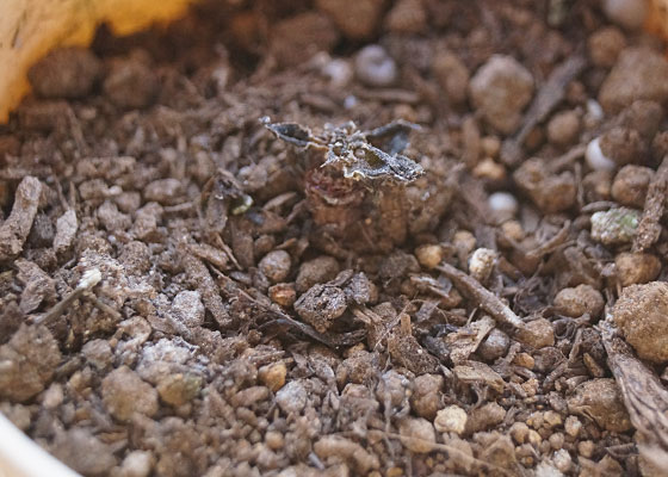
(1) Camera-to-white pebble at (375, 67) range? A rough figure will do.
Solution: About 0.15 meters
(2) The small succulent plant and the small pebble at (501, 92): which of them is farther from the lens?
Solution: The small pebble
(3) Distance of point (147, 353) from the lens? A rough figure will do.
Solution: About 0.12 meters
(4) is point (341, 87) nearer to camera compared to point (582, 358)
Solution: Nope
